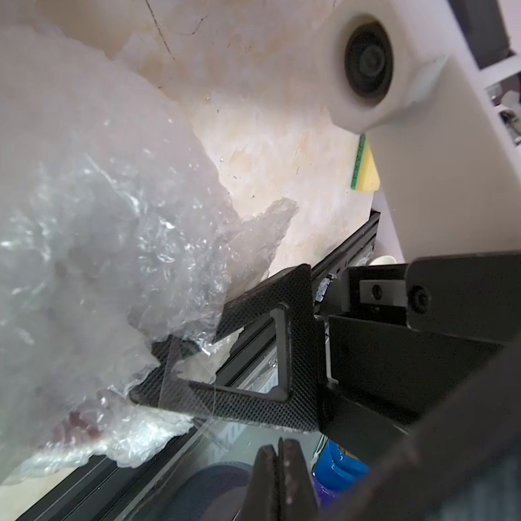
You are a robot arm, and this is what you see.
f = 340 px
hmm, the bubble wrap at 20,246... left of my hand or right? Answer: Left
